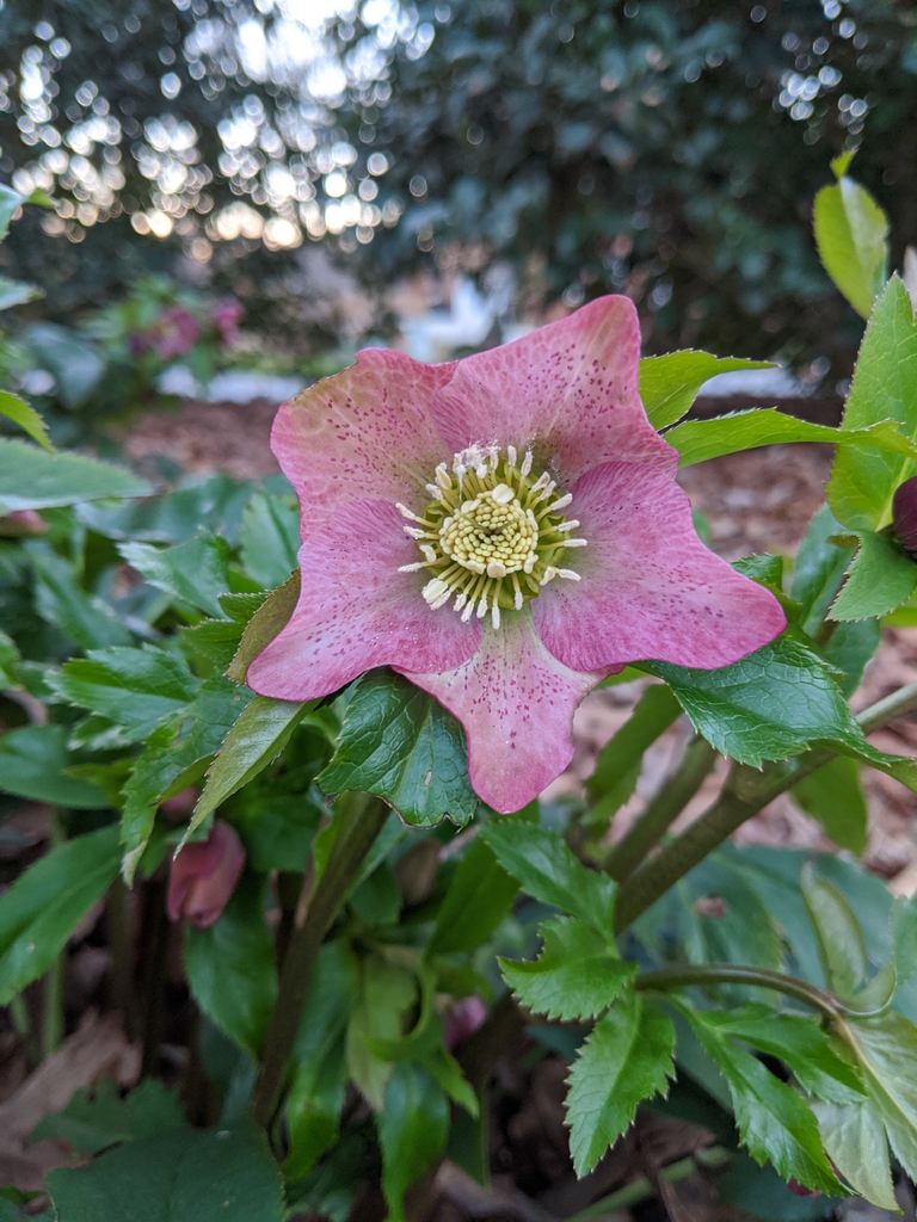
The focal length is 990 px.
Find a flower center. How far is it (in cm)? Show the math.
Position in the image: (492, 535)
Endpoints: (462, 617), (525, 451)
Size in pixels = sqrt((525 - 462)^2 + (617 - 451)^2) = 178 px
Actual size: about 2.5 cm
Depth = focal length * actual size / size in pixels = 990 * 2.5 / 178 = 13.9 cm
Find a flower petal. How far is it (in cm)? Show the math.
Position in the image: (650, 582)
Endpoints: (571, 512), (752, 652)
Size in pixels = sqrt((752 - 571)^2 + (652 - 512)^2) = 229 px
Actual size: about 2.9 cm
Depth = focal length * actual size / size in pixels = 990 * 2.9 / 229 = 12.5 cm
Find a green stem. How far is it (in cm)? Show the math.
Position in the image: (309, 940)
Endpoints: (256, 1122), (363, 795)
Size in pixels = sqrt((363 - 256)^2 + (1122 - 795)^2) = 344 px
Actual size: about 5.5 cm
Depth = focal length * actual size / size in pixels = 990 * 5.5 / 344 = 15.8 cm
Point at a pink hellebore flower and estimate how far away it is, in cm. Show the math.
Position in the image: (498, 539)
Endpoints: (282, 466), (783, 623)
Size in pixels = sqrt((783 - 282)^2 + (623 - 466)^2) = 525 px
Actual size: about 6.8 cm
Depth = focal length * actual size / size in pixels = 990 * 6.8 / 525 = 12.8 cm
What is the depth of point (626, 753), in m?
0.19
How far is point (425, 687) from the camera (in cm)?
12.5
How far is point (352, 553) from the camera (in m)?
0.13
